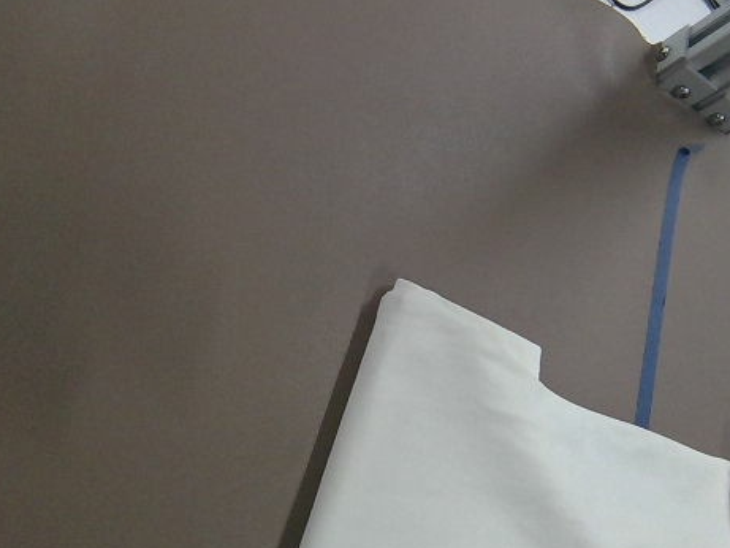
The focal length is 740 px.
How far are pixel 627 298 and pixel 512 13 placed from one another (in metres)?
0.168

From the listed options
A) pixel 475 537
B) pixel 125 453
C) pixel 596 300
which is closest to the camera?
pixel 125 453

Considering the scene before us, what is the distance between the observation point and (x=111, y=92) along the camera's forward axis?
292mm

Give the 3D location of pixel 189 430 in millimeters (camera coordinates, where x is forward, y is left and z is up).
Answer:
(267, 64, -57)

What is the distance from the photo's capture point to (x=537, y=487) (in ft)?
1.075

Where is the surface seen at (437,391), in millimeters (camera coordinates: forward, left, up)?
(318, -32, -51)

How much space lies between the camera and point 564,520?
329 mm

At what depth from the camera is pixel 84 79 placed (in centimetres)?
28.9

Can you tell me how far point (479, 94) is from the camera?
38.2 centimetres

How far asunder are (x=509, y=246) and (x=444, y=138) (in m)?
0.061

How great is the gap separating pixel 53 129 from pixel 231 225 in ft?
0.239

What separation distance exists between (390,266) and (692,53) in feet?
0.769

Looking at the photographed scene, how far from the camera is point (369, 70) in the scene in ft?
1.160

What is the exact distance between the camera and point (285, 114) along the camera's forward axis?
325 mm

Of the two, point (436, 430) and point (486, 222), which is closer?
point (436, 430)

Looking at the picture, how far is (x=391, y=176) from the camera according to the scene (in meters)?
0.342

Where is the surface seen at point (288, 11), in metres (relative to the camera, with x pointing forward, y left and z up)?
(0.342, 0.034, 0.118)

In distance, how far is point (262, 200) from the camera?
30.8 centimetres

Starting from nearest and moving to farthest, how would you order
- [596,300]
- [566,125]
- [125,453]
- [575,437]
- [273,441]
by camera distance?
1. [125,453]
2. [273,441]
3. [575,437]
4. [596,300]
5. [566,125]

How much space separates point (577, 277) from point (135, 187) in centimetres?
21.9

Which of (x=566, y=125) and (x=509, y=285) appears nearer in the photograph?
(x=509, y=285)

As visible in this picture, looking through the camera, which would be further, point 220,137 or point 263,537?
point 220,137

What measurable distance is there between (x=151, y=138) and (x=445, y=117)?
14.5 cm
